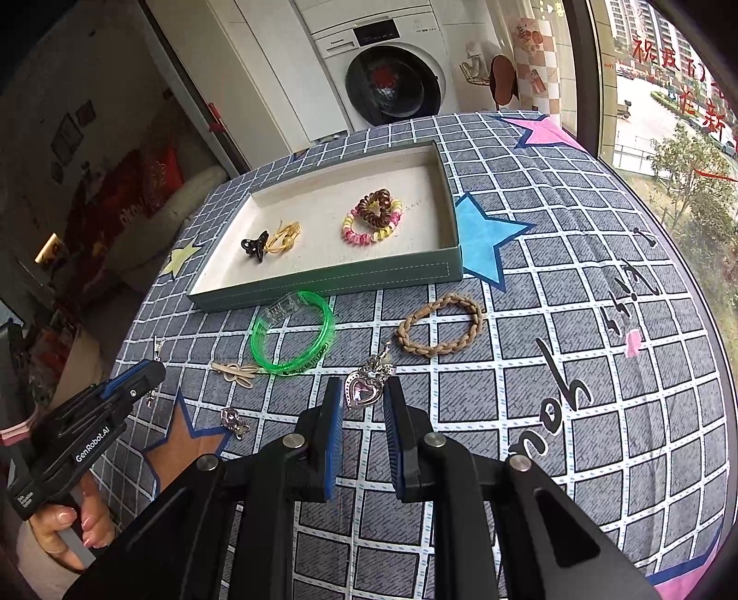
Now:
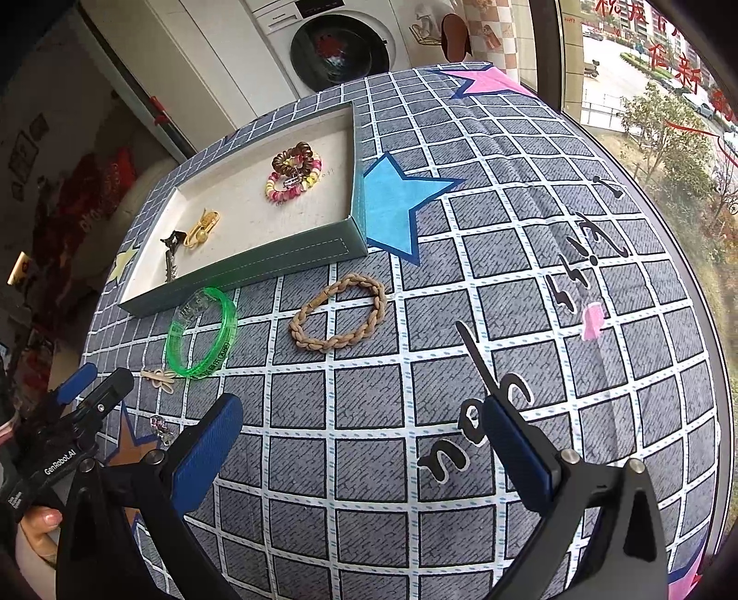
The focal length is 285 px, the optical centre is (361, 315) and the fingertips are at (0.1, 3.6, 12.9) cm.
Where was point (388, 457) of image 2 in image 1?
[484, 445]
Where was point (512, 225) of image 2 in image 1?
[574, 266]
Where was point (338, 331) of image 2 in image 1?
[440, 340]
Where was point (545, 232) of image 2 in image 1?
[598, 273]
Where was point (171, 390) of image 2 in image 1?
[250, 384]
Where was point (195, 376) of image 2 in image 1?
[286, 372]
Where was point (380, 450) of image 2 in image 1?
[478, 439]
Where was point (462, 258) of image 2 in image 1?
[538, 289]
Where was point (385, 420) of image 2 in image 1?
[483, 414]
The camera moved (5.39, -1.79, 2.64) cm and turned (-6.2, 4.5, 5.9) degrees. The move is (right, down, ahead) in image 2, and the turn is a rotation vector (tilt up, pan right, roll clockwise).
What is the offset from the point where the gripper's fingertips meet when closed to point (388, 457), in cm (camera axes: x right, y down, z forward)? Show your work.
Match in image 1: (484, 445)
Lens distortion: too large to triangulate
Depth ≈ 12.9 cm
Right of the camera ≈ 1.4 cm
Down from the camera ≈ 7.1 cm
Offset = (right, down, depth) − fingertips = (1.4, 7.1, 12.9) − (0.1, 3.6, 12.9) = (1.3, 3.5, 0.0) cm
Between the fingers? no
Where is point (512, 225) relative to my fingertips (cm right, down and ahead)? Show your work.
Match in image 1: (574, 266)
Lens distortion: too large to triangulate
Depth ≈ 16.2 cm
Right of the camera ≈ 10.0 cm
Down from the camera ≈ -5.9 cm
Offset = (right, down, depth) − fingertips = (10.0, -5.9, 16.2) − (0.1, 3.6, 12.9) = (9.9, -9.5, 3.3) cm
Between the fingers? no
